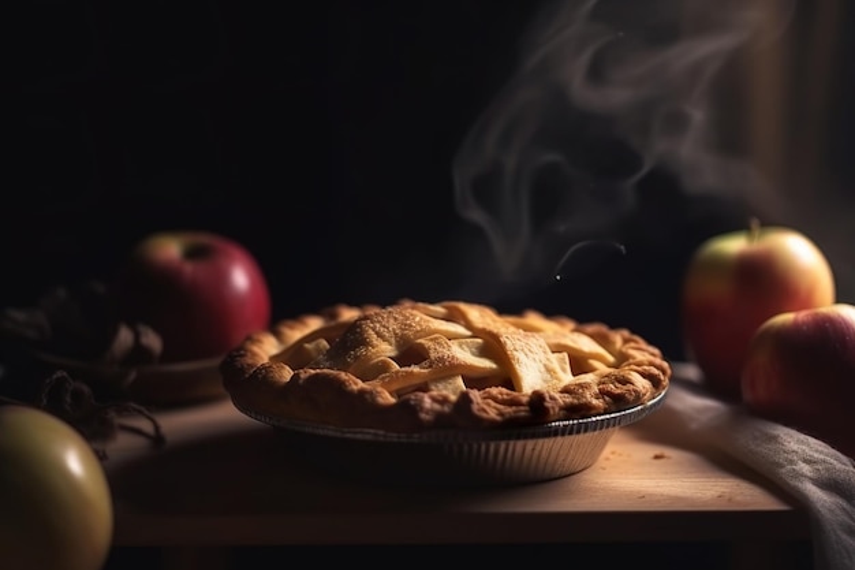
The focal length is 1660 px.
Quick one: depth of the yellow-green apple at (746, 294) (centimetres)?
95.9
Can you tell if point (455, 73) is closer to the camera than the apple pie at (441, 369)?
Nope.
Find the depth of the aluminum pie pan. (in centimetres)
76.8
